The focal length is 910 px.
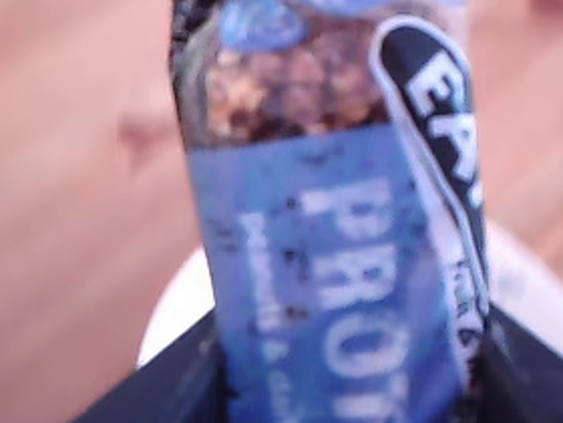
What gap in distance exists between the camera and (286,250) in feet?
0.328

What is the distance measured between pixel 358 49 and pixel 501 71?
43.9 centimetres

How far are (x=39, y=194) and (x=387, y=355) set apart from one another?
14.47 inches

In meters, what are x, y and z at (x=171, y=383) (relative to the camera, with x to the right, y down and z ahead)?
(-0.012, 0.020, 0.107)

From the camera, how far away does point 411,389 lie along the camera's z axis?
102 millimetres

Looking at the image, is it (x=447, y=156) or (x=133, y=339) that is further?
(x=133, y=339)

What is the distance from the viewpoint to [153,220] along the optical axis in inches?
17.41

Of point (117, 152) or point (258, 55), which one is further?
point (117, 152)

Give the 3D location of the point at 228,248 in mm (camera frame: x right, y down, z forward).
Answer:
(-6, 4, 102)

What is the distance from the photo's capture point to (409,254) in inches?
3.92

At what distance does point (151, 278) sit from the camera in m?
0.425

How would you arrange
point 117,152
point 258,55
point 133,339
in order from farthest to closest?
1. point 117,152
2. point 133,339
3. point 258,55

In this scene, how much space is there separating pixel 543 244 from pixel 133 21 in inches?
10.04

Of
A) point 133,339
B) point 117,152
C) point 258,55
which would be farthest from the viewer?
point 117,152

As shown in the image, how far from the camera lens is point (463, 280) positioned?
4.03 inches

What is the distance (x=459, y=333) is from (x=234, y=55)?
0.132ft

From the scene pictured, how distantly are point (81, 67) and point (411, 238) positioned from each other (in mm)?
417

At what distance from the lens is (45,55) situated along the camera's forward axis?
1.615ft

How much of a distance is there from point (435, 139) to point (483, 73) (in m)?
0.431

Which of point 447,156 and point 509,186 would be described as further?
point 509,186

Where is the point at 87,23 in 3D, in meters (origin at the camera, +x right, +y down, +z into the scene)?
(-0.109, -0.105, 0.508)

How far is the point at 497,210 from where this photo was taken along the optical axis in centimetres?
46.2

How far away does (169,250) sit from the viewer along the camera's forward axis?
434 mm
